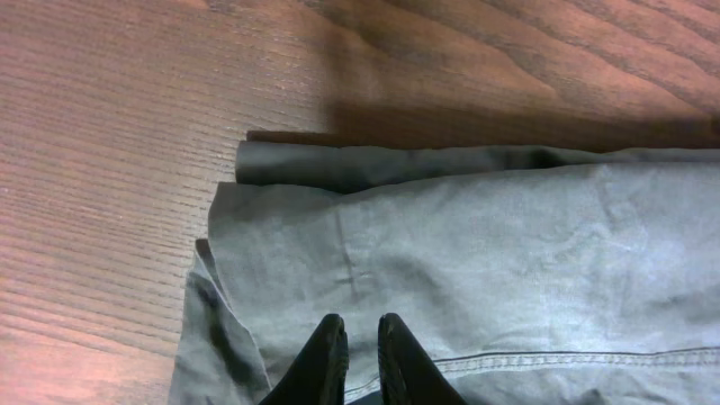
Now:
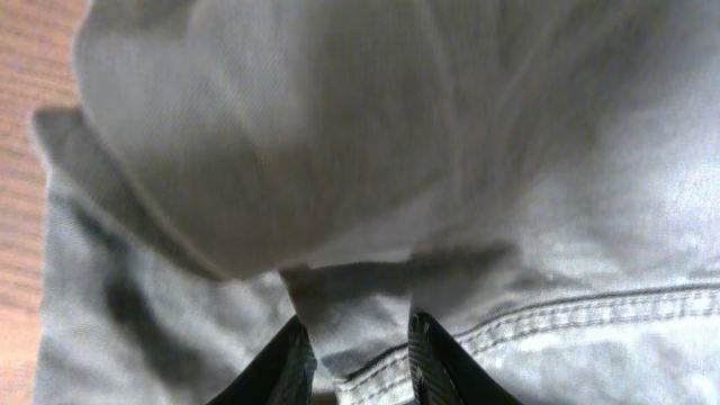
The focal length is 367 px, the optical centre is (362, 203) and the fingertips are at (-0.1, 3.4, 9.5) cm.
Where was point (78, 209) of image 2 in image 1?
[198, 288]
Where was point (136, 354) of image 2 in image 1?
[222, 364]
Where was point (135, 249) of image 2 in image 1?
[222, 307]
